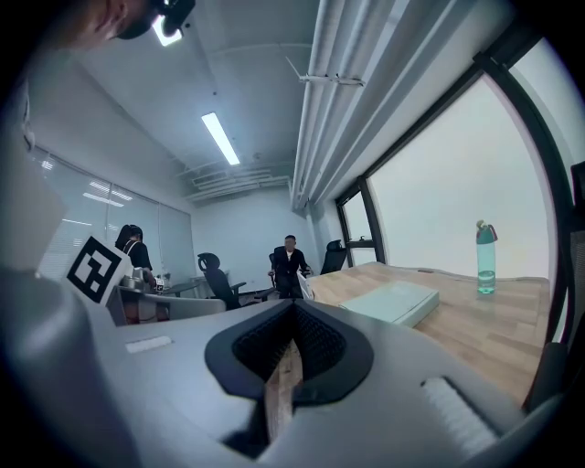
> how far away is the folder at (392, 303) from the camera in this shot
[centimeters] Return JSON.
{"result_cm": 40.0}
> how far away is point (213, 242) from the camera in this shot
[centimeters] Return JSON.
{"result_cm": 319.6}
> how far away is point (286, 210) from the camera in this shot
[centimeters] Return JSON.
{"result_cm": 347.8}
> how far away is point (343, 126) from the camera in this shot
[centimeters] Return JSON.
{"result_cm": 102.9}
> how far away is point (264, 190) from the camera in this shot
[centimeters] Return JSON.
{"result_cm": 351.5}
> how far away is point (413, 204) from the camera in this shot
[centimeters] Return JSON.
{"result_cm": 99.6}
